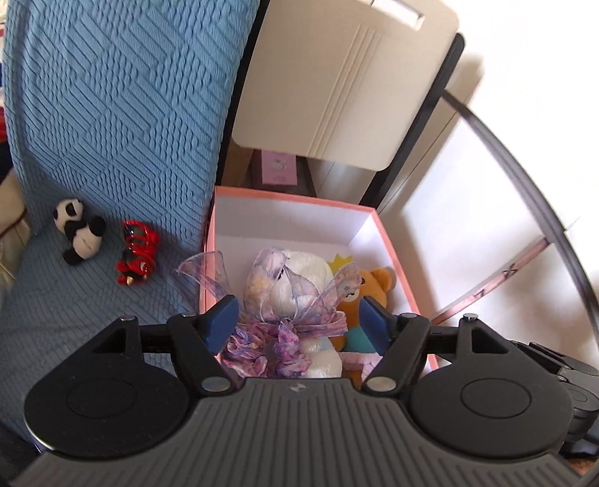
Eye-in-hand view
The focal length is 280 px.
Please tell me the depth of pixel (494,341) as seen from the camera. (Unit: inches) 2.9 in
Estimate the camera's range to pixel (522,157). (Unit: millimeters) 358 mm
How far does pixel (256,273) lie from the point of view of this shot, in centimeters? 36.8 cm
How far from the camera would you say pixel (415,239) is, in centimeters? 60.6 cm
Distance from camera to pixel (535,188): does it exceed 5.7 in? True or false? true
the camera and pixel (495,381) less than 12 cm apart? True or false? true
